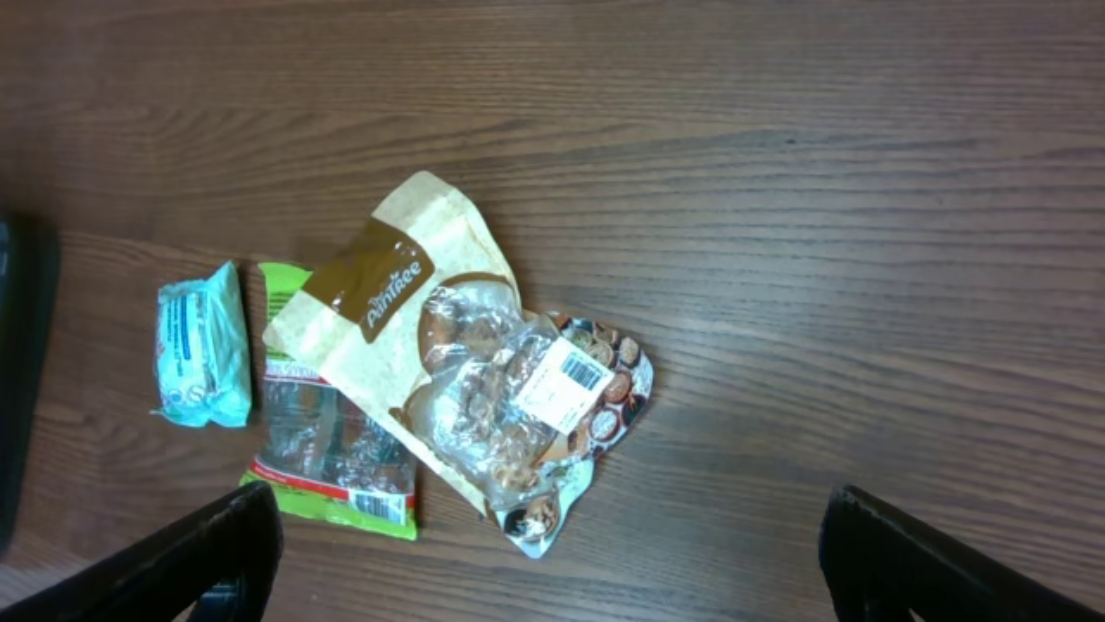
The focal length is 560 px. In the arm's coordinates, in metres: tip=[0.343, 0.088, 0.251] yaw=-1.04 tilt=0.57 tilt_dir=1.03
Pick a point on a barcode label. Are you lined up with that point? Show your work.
Barcode label: at (558, 396)
Spot straight below the gripper: (672, 394)
Error right in the image ≈ -0.064 m
Error up in the image ≈ -0.001 m
Image right, in the arm's axes = (cos(yaw), sin(yaw)) = (cos(-1.04), sin(-1.04)) = (0.506, -0.862)
Image up, in the arm's axes = (-sin(yaw), cos(yaw)) = (0.862, 0.506)
Move = error right × image right + error up × image up = -0.064 × (0.506, -0.862) + (-0.001) × (0.862, 0.506) = (-0.033, 0.055) m
Goal = tip + move = (0.343, 0.088) + (-0.033, 0.055) = (0.310, 0.143) m
Length of the move = √((-0.033)² + 0.055²) = 0.064 m
Lined up (within 0.02 m)? 0.064 ≥ 0.02, so no
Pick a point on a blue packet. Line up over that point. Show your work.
Blue packet: at (201, 346)
Spot straight below the gripper: (672, 394)
Error right in the image ≈ -0.343 m
Error up in the image ≈ 0.026 m
Image right, in the arm's axes = (cos(yaw), sin(yaw)) = (cos(-1.04), sin(-1.04)) = (0.506, -0.862)
Image up, in the arm's axes = (-sin(yaw), cos(yaw)) = (0.862, 0.506)
Move = error right × image right + error up × image up = -0.343 × (0.506, -0.862) + 0.026 × (0.862, 0.506) = (-0.151, 0.309) m
Goal = tip + move = (0.343, 0.088) + (-0.151, 0.309) = (0.192, 0.397) m
Length of the move = √((-0.151)² + 0.309²) = 0.344 m
Already lined up (within 0.02 m)? 0.344 ≥ 0.02, so no
